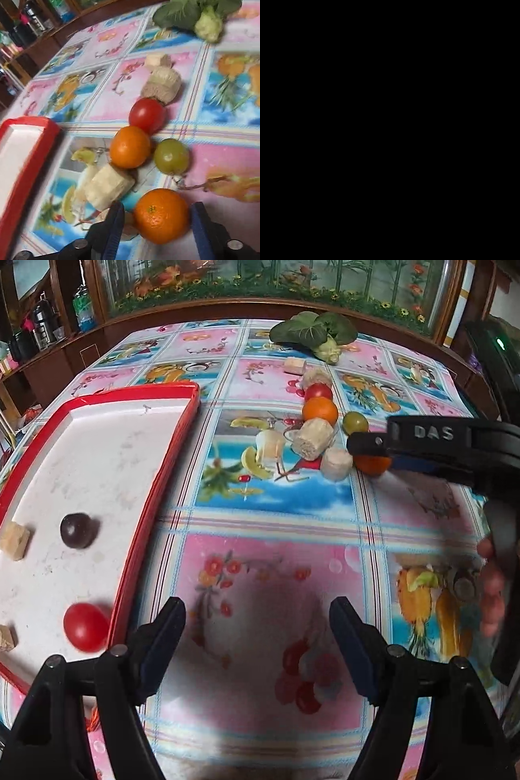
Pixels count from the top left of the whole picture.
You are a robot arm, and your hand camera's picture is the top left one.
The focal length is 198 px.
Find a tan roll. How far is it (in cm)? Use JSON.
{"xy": [162, 85], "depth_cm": 17.0}
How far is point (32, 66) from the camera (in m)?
1.678
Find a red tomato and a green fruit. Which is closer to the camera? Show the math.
Red tomato: at (147, 116), depth ≈ 16.1 cm
Green fruit: at (171, 156), depth ≈ 13.5 cm
Comparison: 13.5 < 16.1
Closer: green fruit
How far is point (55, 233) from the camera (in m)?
0.162
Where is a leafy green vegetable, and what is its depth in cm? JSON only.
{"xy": [196, 10], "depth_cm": 20.6}
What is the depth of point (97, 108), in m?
0.237
